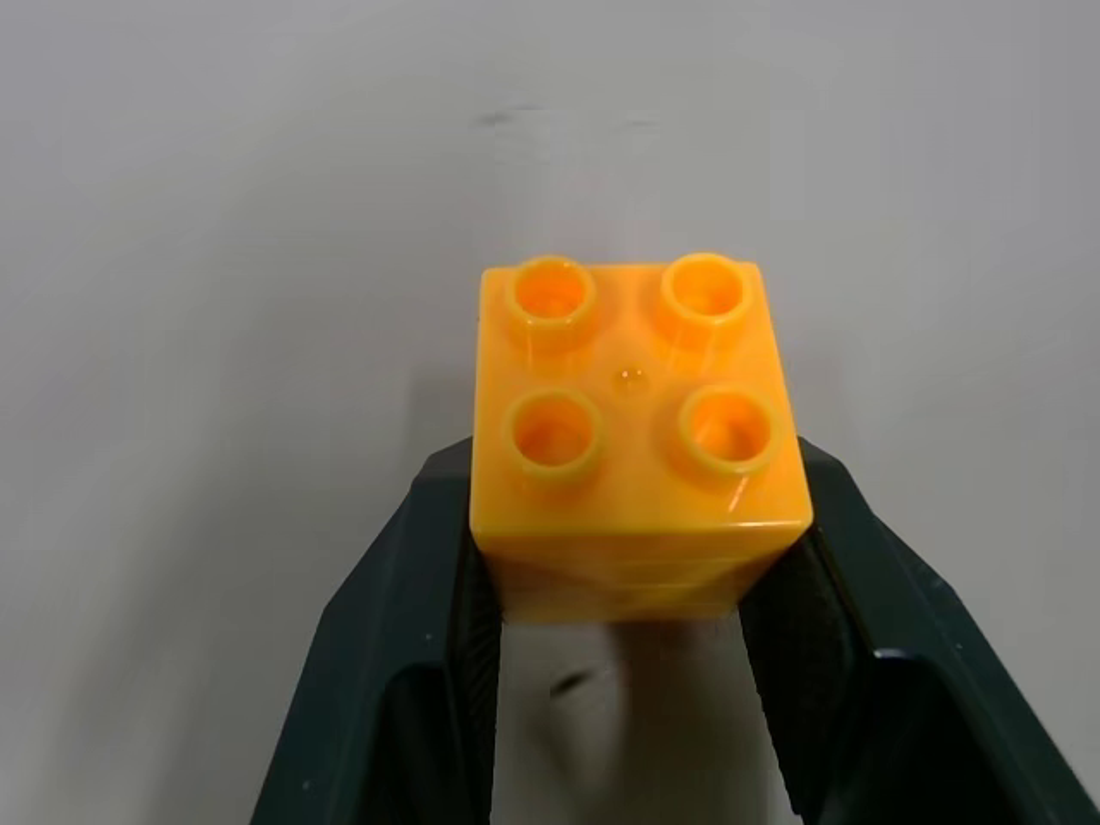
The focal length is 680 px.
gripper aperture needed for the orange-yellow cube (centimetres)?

~3.4 cm.

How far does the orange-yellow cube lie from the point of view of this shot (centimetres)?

~6.7 cm.

